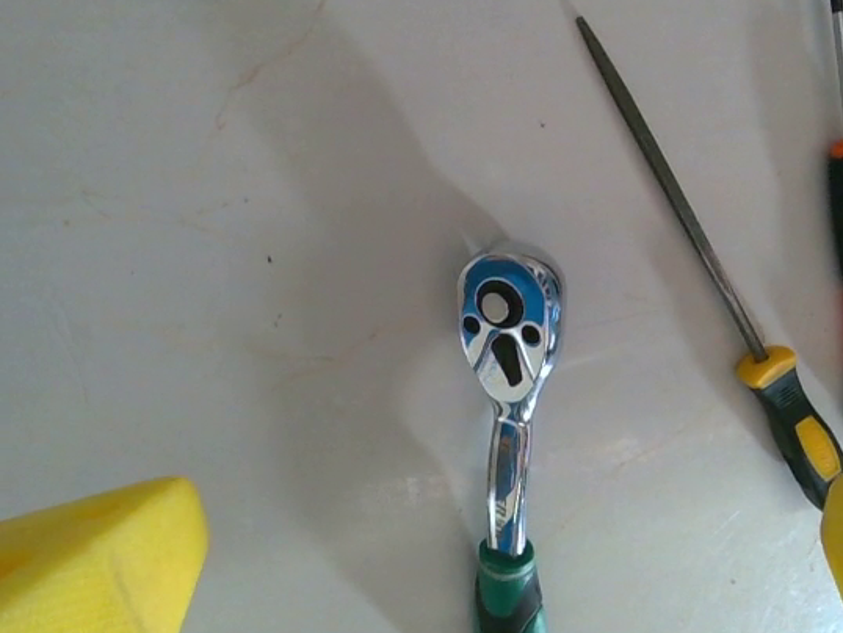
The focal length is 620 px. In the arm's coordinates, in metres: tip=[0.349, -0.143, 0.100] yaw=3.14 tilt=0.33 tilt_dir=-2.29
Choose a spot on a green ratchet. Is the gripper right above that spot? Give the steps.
Green ratchet: pixel (510, 329)
Going straight down, the gripper lands at: (447, 350)
Error right in the picture ≈ 0.014 m
Error up in the picture ≈ 0.010 m
Picture right, in the arm's axes = (cos(yaw), sin(yaw)) = (cos(3.14), sin(3.14)) = (-1.000, 0.002)
Picture up, in the arm's axes = (-sin(yaw), cos(yaw)) = (-0.002, -1.000)
Move = error right · picture right + error up · picture up = 0.014 · (-1.000, 0.002) + 0.010 · (-0.002, -1.000) = (-0.014, -0.010) m
Target = tip + move = (0.349, -0.143) + (-0.014, -0.010) = (0.335, -0.153) m
Distance to move = √((-0.014)² + (-0.010)²) = 0.017 m
Lined up (within 0.02 m)? 0.017 < 0.02, so yes
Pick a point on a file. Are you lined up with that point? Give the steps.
File: pixel (680, 202)
Going straight down, the gripper lands at: (447, 350)
Error right in the picture ≈ 0.068 m
Error up in the picture ≈ 0.039 m
Picture right, in the arm's axes = (cos(yaw), sin(yaw)) = (cos(3.14), sin(3.14)) = (-1.000, 0.002)
Picture up, in the arm's axes = (-sin(yaw), cos(yaw)) = (-0.002, -1.000)
Move = error right · picture right + error up · picture up = 0.068 · (-1.000, 0.002) + 0.039 · (-0.002, -1.000) = (-0.068, -0.039) m
Target = tip + move = (0.349, -0.143) + (-0.068, -0.039) = (0.281, -0.182) m
Distance to move = √((-0.068)² + (-0.039)²) = 0.078 m
Lined up (within 0.02 m)? 0.078 ≥ 0.02, so no
